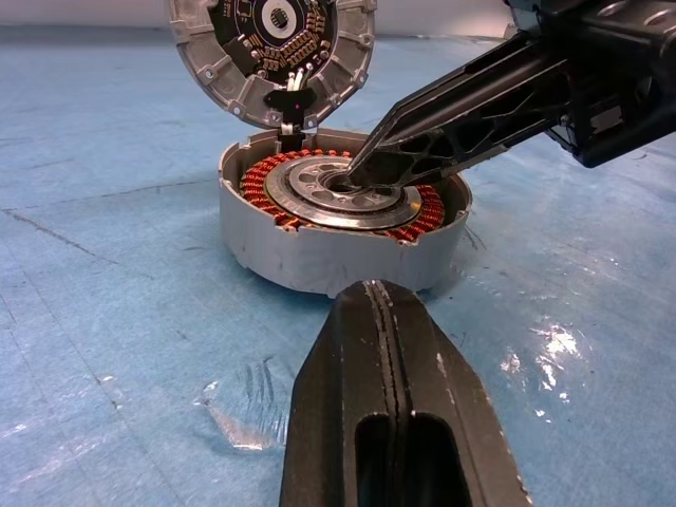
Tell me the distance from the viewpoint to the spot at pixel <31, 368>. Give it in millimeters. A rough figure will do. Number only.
109
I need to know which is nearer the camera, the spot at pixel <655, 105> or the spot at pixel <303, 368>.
spot at pixel <303, 368>
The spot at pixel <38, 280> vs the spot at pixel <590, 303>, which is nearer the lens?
spot at pixel <38, 280>
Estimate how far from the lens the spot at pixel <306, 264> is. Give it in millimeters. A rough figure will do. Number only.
131
